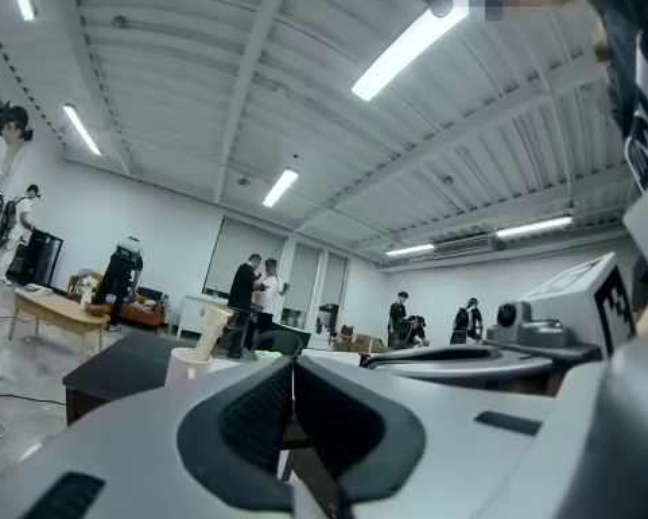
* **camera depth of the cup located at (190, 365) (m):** 0.28
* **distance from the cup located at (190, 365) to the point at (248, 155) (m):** 2.91
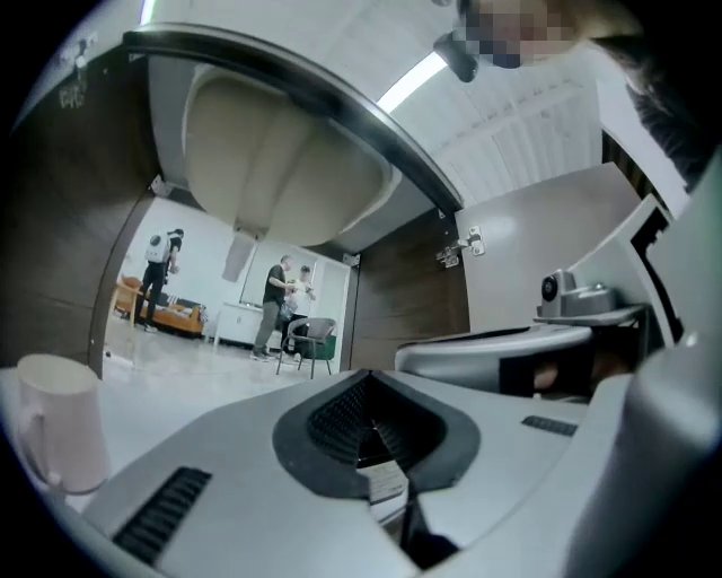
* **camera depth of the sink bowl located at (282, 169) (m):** 0.23
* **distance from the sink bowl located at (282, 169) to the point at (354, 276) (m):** 0.45
